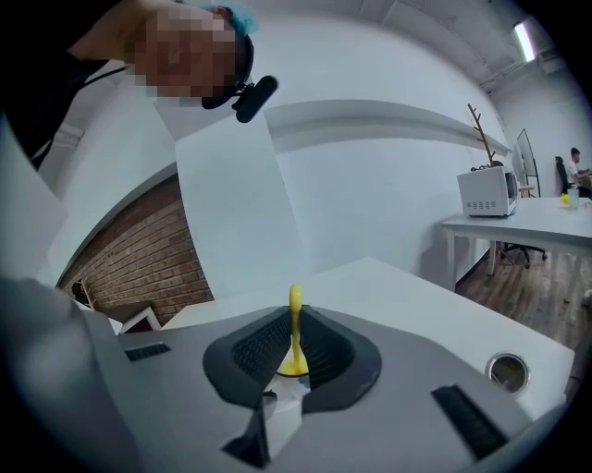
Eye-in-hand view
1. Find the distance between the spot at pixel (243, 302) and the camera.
about 0.422 metres
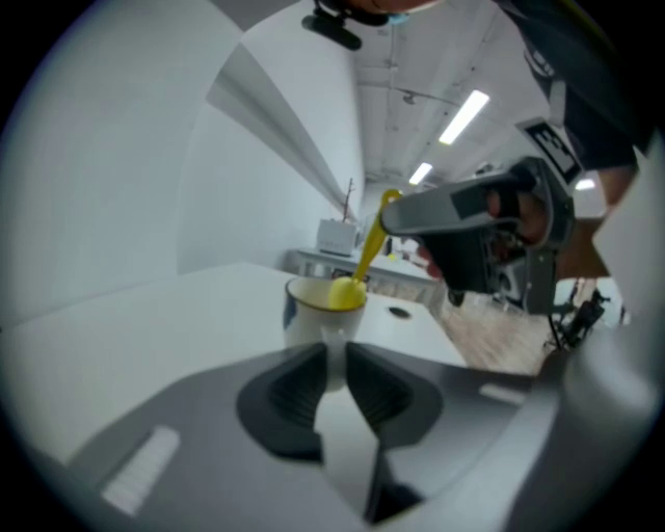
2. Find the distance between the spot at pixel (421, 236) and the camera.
about 0.123 metres
